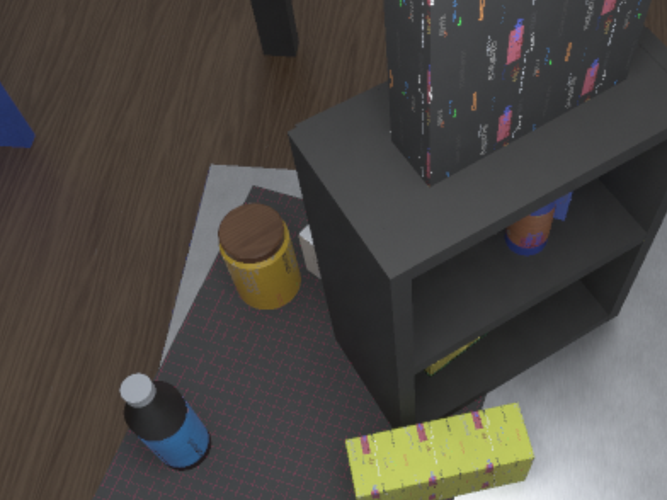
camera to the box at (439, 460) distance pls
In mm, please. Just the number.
817
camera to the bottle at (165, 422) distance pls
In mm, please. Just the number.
824
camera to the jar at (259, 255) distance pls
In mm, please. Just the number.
925
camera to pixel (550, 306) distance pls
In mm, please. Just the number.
976
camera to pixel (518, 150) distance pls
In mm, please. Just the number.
637
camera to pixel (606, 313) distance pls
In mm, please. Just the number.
963
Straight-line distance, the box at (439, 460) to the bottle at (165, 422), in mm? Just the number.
280
